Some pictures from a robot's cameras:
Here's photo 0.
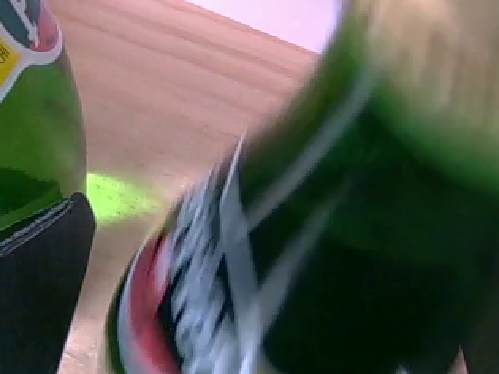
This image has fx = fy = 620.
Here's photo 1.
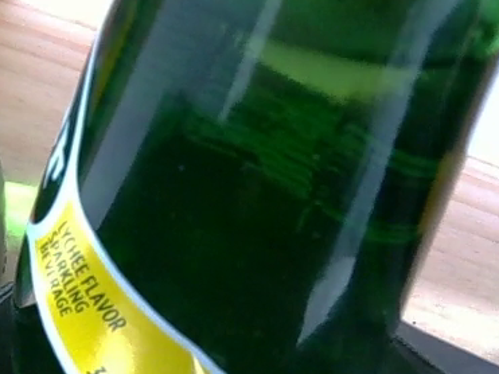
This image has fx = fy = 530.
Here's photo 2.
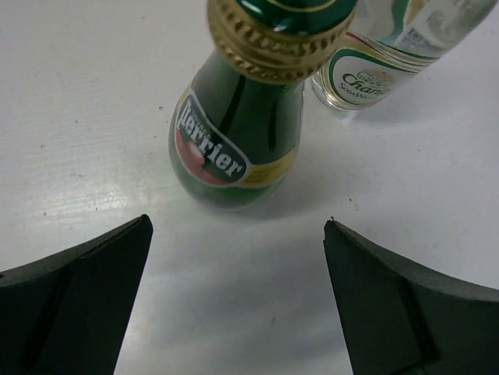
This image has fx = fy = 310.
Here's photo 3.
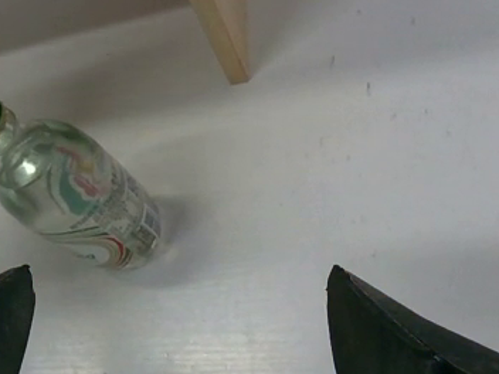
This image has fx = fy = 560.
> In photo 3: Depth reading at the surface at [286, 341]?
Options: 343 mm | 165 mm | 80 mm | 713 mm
343 mm
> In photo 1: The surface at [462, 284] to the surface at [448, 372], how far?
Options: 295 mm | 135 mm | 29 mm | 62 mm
135 mm
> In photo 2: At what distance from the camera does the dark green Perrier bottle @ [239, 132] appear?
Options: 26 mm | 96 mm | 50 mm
96 mm
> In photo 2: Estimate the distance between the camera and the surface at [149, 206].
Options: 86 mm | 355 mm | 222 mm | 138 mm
222 mm
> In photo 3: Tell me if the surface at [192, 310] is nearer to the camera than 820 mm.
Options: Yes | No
Yes
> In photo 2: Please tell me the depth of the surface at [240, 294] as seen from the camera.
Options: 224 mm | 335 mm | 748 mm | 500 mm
224 mm
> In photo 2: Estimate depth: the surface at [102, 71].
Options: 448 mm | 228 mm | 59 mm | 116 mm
228 mm
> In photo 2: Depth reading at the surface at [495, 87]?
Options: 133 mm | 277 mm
277 mm
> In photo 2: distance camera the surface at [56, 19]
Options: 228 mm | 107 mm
228 mm
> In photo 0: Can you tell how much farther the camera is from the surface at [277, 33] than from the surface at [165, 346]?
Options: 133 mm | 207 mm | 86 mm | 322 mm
207 mm
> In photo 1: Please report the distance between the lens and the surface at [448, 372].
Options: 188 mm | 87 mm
87 mm
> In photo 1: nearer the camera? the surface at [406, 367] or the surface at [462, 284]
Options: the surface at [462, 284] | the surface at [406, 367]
the surface at [406, 367]
